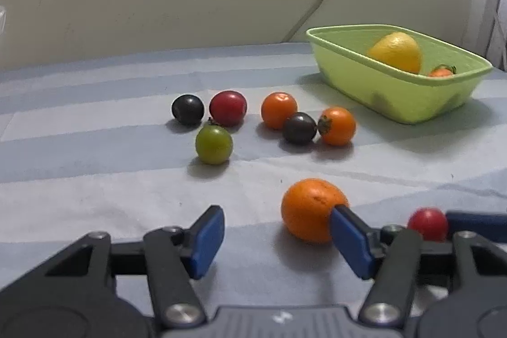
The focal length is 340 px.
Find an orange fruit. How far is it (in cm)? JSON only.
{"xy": [313, 208], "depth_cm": 16.0}
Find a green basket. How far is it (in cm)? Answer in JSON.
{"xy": [365, 82], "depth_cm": 30.1}
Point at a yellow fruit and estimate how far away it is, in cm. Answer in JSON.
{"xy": [396, 51], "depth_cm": 31.1}
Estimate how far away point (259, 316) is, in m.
0.063
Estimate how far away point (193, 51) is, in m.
0.455
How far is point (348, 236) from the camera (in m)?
0.119
